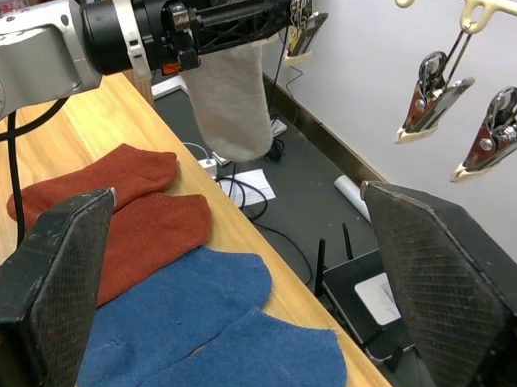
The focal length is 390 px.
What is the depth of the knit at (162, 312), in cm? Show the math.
Actual span ≈ 7.7 cm
Edge pixels: (143, 282), (189, 354)
Span in the image = √((189 − 143)² + (354 − 282)²) = 85 px
Depth = focal length × actual span / span in the image = 390 × 7.7 / 85 = 35.3 cm
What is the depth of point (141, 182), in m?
0.463
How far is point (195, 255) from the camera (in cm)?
39.1
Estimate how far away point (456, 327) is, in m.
0.068
